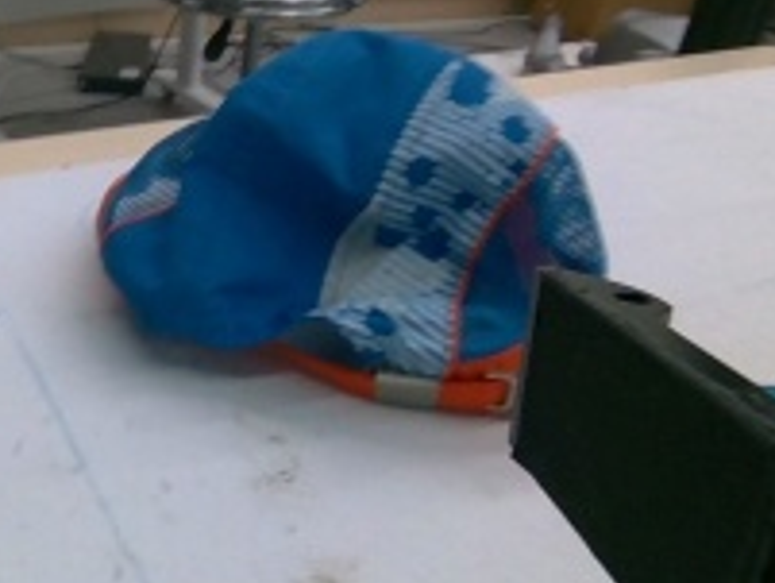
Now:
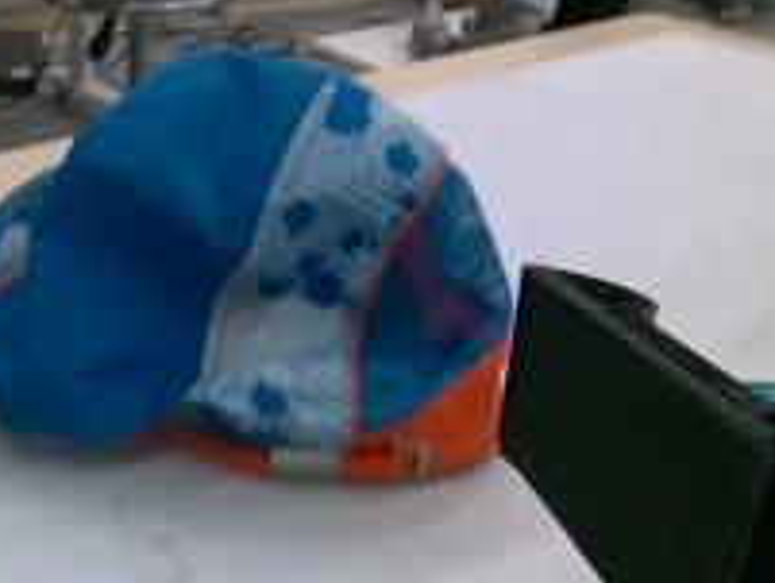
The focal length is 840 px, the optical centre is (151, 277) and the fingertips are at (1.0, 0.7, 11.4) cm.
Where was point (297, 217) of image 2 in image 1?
[417, 172]
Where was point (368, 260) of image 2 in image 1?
[476, 219]
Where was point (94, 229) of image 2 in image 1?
[238, 171]
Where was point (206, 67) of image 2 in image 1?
[344, 41]
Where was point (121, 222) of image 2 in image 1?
[261, 166]
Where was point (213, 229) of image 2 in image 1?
[343, 177]
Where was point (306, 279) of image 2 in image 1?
[418, 233]
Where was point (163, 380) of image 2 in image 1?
[285, 306]
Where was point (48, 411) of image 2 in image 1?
[186, 318]
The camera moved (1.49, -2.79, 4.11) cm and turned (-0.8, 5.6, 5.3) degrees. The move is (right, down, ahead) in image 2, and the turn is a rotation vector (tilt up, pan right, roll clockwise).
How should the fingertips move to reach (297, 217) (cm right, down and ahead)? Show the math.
Same point in image 1: (417, 172)
Lens distortion: small
With the camera's turn undone = (417, 172) rotated by (0.8, -5.6, -5.3) degrees = (319, 143)
Disparity in y = 143 - 217 = -74 px
Pixels from centre = 143 - 277 = -134 px
Depth = (focal length · move down - pixels from centre · move ahead) / disparity = (840 · (-2.79) - (-134) · 4.11) / (-74) = (-2343.6 - (-550.74)) / (-74) = -1792.86 / (-74) = 24.2 cm
Right of the camera = (x - centre x) · depth / focal length = (297 - 151) · 24.2 / 840 = 4.2 cm
Down from the camera = (y - centre y) · depth / focal length = (217 - 277) · 24.2 / 840 = -1.7 cm
From the fingertips = (right, down, depth) - fingertips = (4.2, -1.7, 24.2) - (1.0, 0.7, 11.4) = (3.2, -2.4, 12.8) cm
Would closing now pinch that exact spot? no
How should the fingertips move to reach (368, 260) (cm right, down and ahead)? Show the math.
Same point in image 1: (476, 219)
Lens distortion: small
With the camera's turn undone = (476, 219) rotated by (0.8, -5.6, -5.3) degrees = (378, 184)
Disparity in y = 184 - 260 = -76 px
Pixels from centre = 184 - 277 = -93 px
Depth = (focal length · move down - pixels from centre · move ahead) / disparity = (840 · (-2.79) - (-93) · 4.11) / (-76) = (-2343.6 - (-382.23)) / (-76) = -1961.37 / (-76) = 25.8 cm
Right of the camera = (x - centre x) · depth / focal length = (368 - 151) · 25.8 / 840 = 6.7 cm
Down from the camera = (y - centre y) · depth / focal length = (260 - 277) · 25.8 / 840 = -0.5 cm
From the fingertips = (right, down, depth) - fingertips = (6.7, -0.5, 25.8) - (1.0, 0.7, 11.4) = (5.7, -1.2, 14.4) cm
Would closing now pinch that exact spot? no
